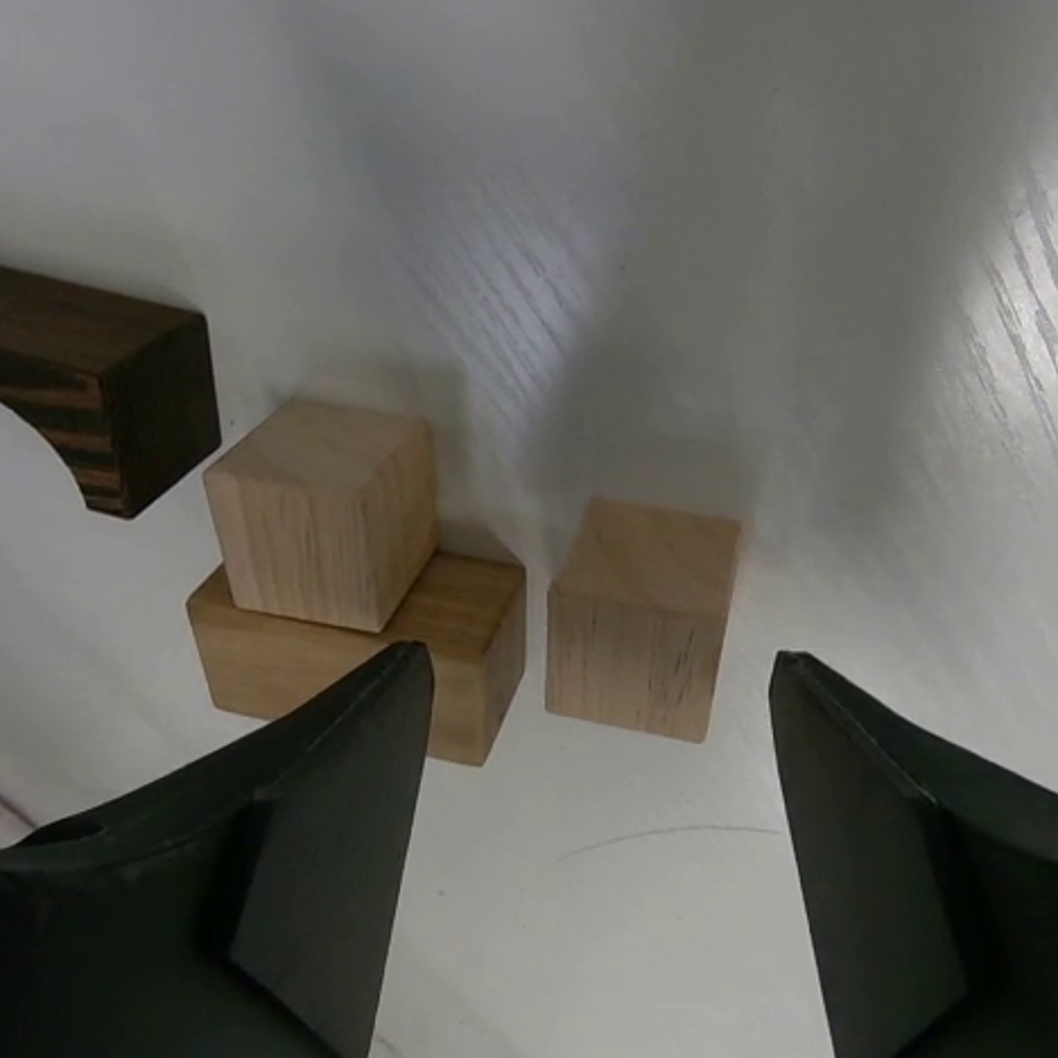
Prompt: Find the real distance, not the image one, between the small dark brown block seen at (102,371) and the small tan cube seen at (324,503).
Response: approximately 4.1 cm

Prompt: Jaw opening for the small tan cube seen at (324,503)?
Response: approximately 4.2 cm

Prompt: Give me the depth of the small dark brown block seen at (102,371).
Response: approximately 14.4 cm

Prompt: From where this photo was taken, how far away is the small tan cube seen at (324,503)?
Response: approximately 14.7 cm

